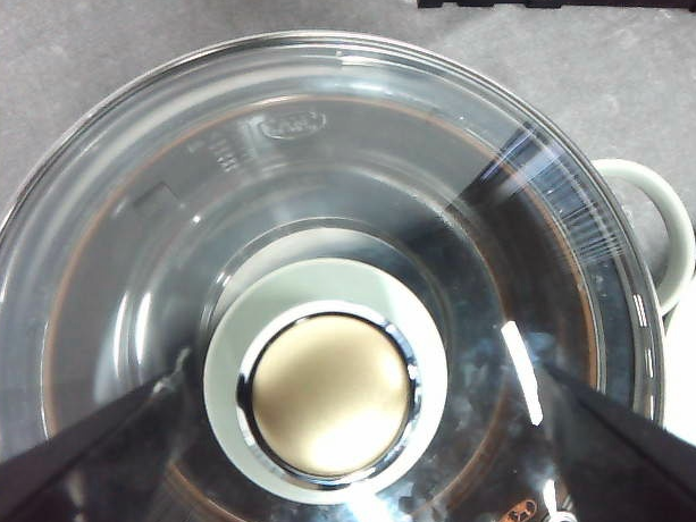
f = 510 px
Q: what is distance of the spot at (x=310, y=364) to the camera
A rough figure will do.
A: roughly 127 millimetres
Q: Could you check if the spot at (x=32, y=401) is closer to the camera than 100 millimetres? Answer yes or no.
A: no
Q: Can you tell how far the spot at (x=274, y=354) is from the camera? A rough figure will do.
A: roughly 127 millimetres
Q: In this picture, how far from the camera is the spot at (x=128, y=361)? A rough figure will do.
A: roughly 240 millimetres
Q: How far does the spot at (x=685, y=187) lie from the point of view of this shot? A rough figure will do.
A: roughly 340 millimetres
